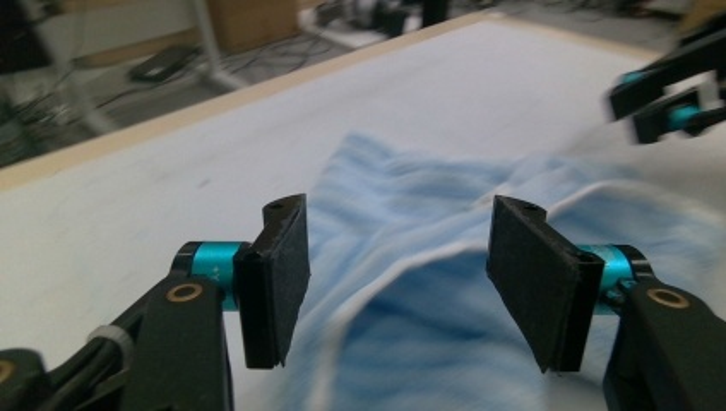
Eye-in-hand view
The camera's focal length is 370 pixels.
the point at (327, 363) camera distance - 7 in.
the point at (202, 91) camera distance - 72 in.
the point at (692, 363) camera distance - 2 in.
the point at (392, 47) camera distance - 21 in.
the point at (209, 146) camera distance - 13 in.
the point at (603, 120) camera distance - 14 in.
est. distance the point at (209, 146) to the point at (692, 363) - 13 in.
